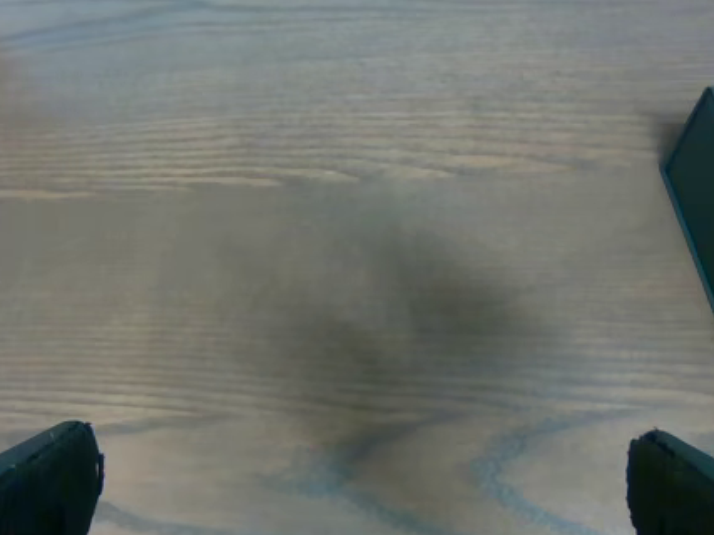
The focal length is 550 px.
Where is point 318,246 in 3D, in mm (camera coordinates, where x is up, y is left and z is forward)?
(15, 28, 399)

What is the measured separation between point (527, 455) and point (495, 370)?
0.174ft

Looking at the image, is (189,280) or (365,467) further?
(189,280)

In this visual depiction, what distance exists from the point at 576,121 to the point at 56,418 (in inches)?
17.14

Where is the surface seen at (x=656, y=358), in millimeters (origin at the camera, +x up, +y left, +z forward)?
(-56, -184, 329)

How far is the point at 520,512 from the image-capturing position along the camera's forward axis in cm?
29.8

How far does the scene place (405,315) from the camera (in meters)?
0.365

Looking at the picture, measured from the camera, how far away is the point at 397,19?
513mm

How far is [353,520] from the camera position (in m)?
0.307

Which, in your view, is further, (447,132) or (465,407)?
(447,132)

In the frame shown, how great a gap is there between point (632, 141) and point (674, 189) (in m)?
0.055

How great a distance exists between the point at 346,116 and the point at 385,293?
0.561 ft

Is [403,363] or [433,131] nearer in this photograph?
[403,363]

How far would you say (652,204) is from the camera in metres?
0.382

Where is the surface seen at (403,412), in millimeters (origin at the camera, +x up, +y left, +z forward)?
(-89, -29, 333)

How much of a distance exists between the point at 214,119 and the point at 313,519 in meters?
0.336

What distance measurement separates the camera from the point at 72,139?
1.597ft

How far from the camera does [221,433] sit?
340 mm

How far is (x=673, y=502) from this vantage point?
8.1 cm

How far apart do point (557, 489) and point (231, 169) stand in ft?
1.083

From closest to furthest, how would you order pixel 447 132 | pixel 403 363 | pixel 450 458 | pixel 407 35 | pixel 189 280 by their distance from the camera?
pixel 450 458, pixel 403 363, pixel 189 280, pixel 447 132, pixel 407 35

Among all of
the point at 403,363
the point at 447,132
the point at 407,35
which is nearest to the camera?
the point at 403,363

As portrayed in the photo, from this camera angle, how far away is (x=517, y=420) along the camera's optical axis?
322mm
